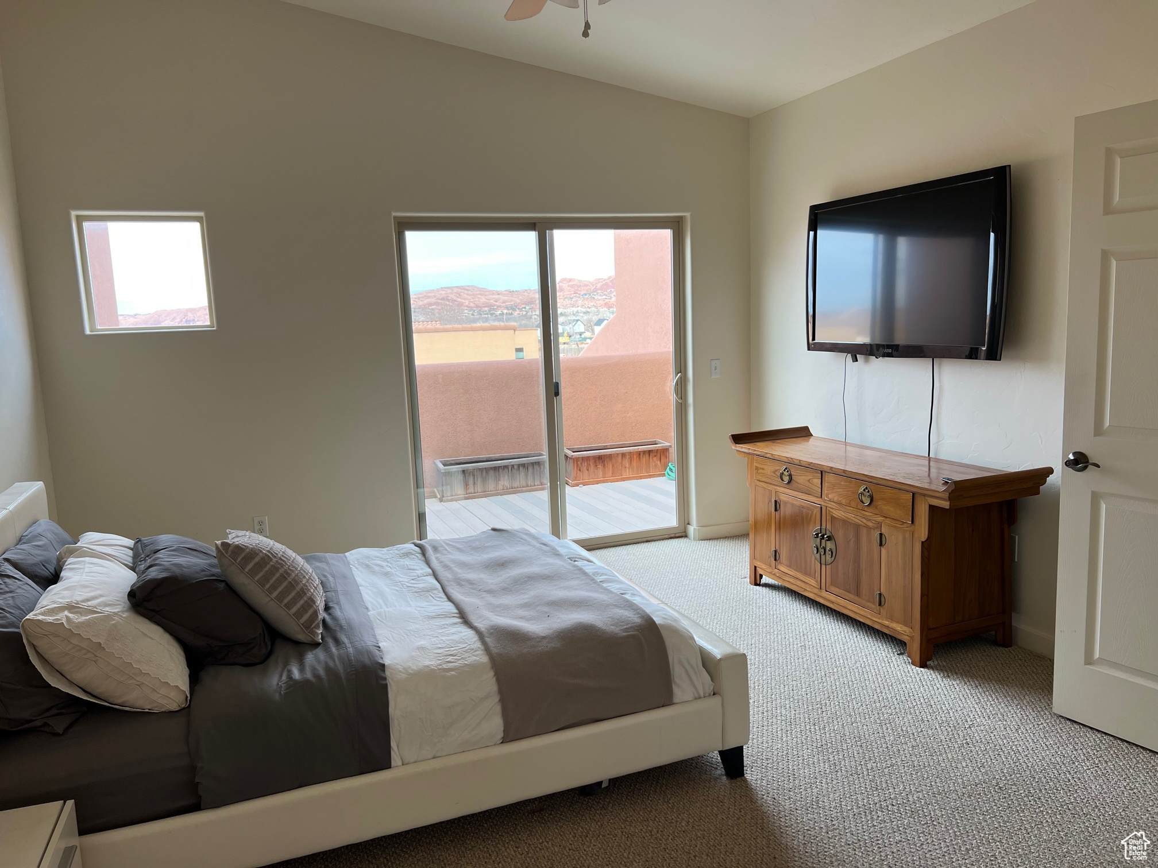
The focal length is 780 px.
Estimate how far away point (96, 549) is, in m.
2.56
